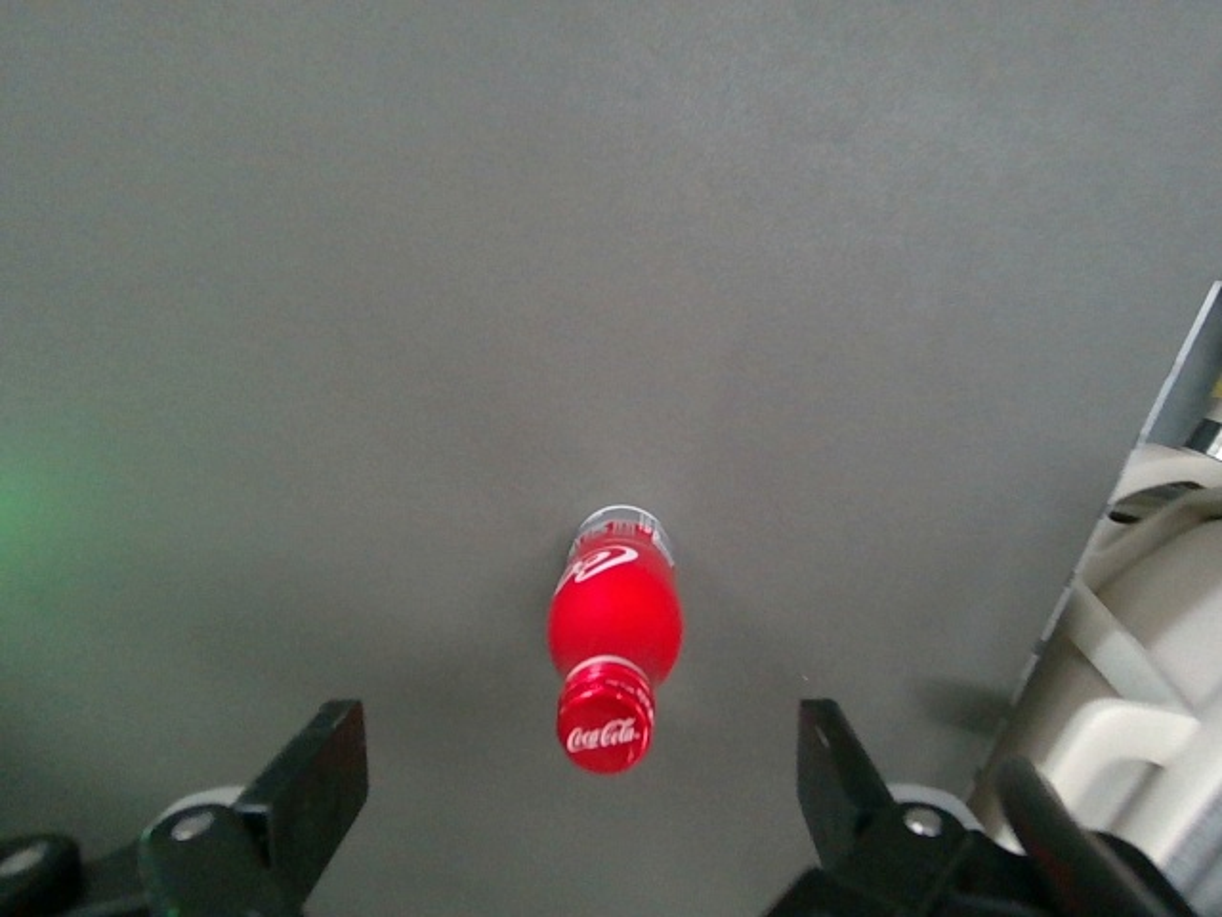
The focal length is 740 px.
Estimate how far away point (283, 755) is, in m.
0.120
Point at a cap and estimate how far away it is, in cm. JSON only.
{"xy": [604, 715], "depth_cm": 20.0}
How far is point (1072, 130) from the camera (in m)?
0.343
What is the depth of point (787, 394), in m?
0.366
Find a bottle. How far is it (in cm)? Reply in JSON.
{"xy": [617, 619], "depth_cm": 24.5}
